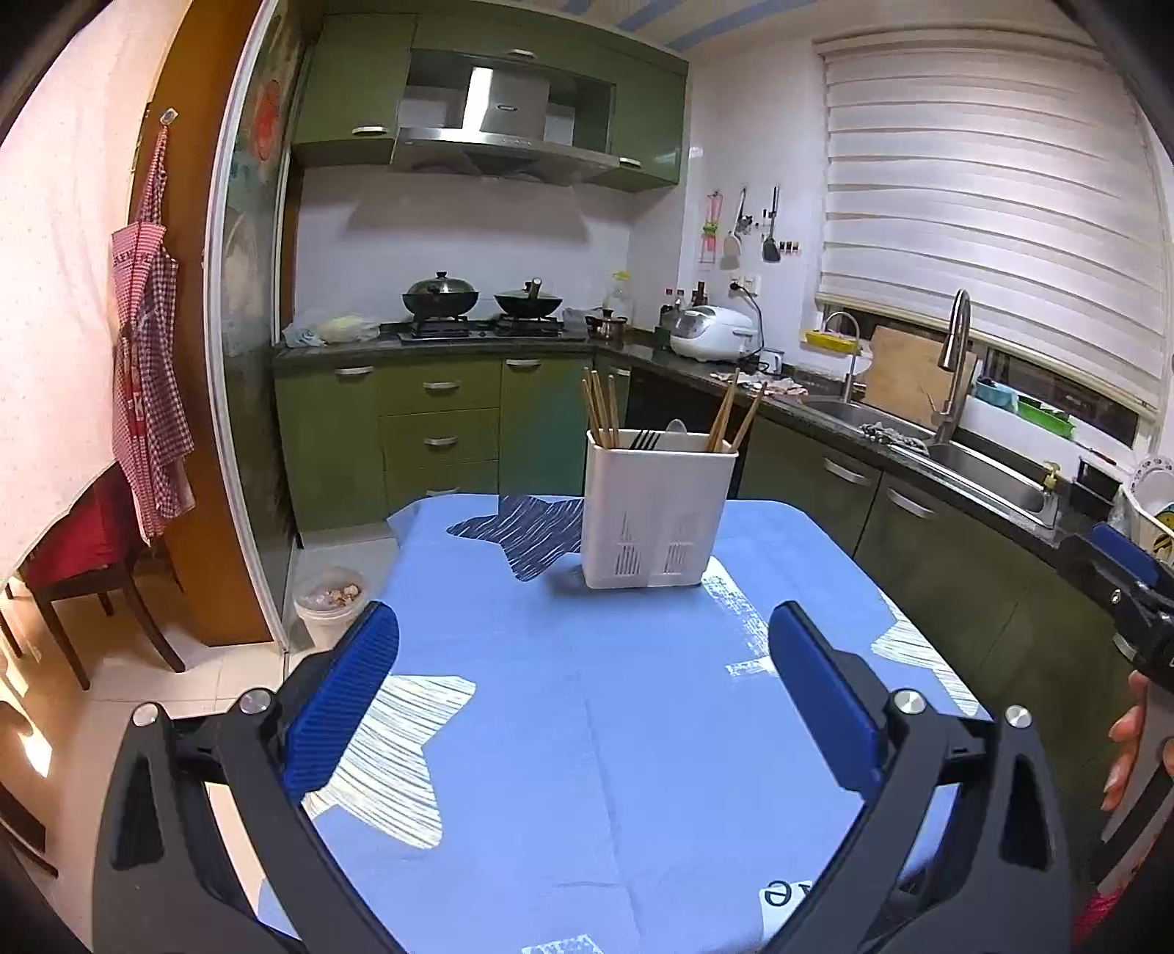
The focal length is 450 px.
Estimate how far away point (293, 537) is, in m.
1.532
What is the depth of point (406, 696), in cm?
31.0
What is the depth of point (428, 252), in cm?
183.3
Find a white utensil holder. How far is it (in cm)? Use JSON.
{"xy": [650, 505], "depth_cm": 42.9}
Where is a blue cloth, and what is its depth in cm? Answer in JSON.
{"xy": [625, 776], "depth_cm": 26.5}
